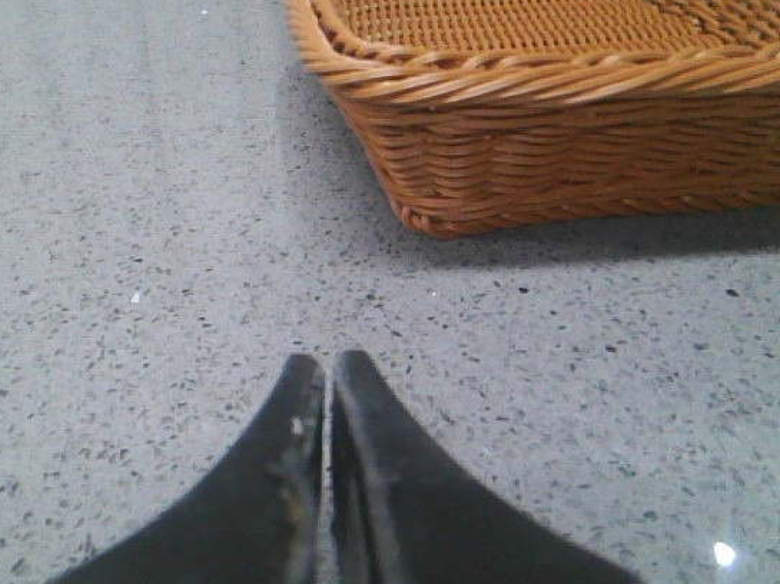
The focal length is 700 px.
Query: Give me the side offset to the brown wicker basket @ (551, 135), measured from the fingertips. In centimetres, please.
Result: 6.2cm right
Query: How far in front of the tool tip does the brown wicker basket @ (551, 135) sit along the gripper's axis, ignoring sideways offset (centimetres)?
Result: 8.6cm
Query: Before grasping, in my camera's picture, do I need to go up or down to point straight at the brown wicker basket @ (551, 135)?
Result: Up
